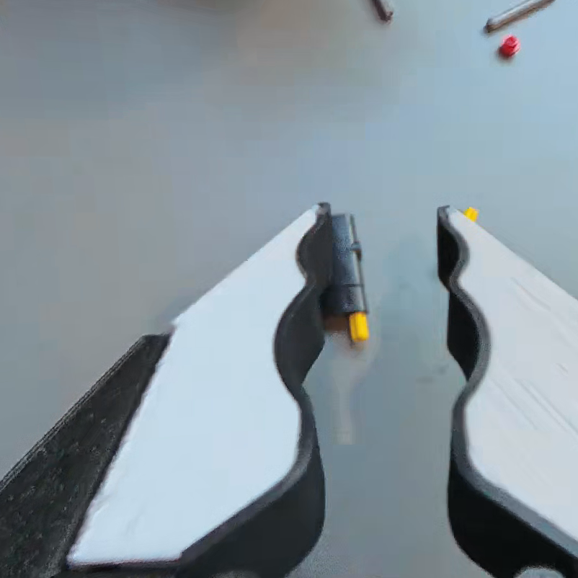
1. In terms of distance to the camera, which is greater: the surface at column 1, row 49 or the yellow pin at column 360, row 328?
the surface at column 1, row 49
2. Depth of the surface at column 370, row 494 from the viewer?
approximately 15.4 cm
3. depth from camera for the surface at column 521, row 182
approximately 18.8 cm
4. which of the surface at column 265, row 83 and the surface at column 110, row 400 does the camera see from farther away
the surface at column 265, row 83
